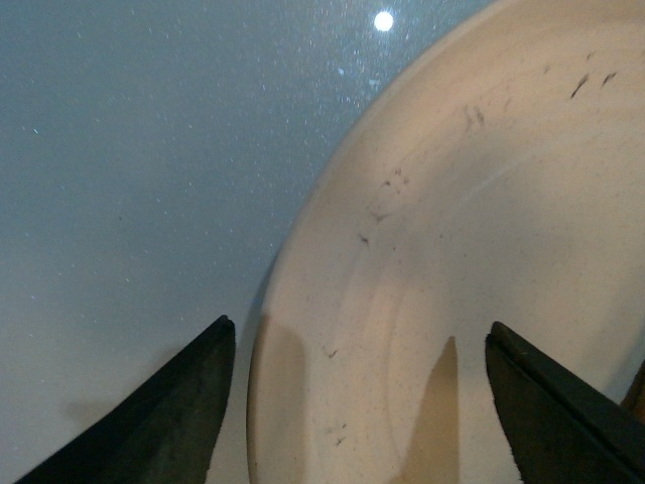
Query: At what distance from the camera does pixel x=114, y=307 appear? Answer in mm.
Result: 118 millimetres.
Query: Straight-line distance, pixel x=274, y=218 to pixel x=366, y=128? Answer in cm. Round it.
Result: 4 centimetres.
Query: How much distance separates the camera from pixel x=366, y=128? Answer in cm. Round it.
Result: 10 centimetres.
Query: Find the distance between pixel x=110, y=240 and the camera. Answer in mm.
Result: 117 millimetres.
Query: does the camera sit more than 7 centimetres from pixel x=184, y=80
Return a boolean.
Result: True
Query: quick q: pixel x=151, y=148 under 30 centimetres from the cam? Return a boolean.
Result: True
